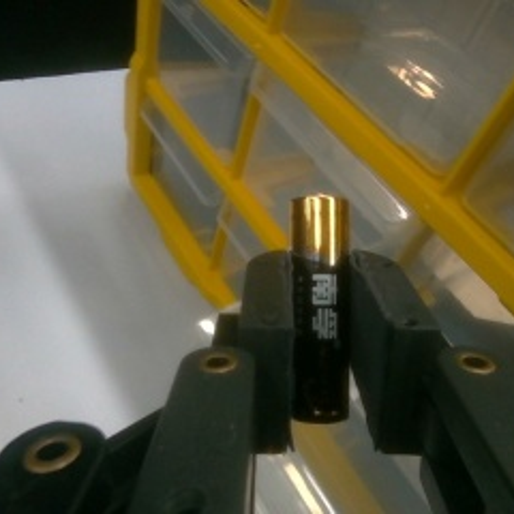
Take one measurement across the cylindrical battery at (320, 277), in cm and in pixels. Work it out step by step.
True span ≈ 5.2 cm
Opposite edges: (320, 195), (320, 422)
Apparent span = 422 − 195 = 227 px
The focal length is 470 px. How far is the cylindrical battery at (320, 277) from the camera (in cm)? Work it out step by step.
Depth = focal length × true span ÷ apparent span = 470 × 5.2 ÷ 227 = 10.8 cm
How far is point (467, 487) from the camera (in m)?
0.06
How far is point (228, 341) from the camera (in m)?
0.09
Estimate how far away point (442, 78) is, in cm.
17.0
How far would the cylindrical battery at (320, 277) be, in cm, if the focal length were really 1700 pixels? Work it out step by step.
Depth = focal length × true span ÷ apparent span = 1700 × 5.2 ÷ 227 = 38.9 cm
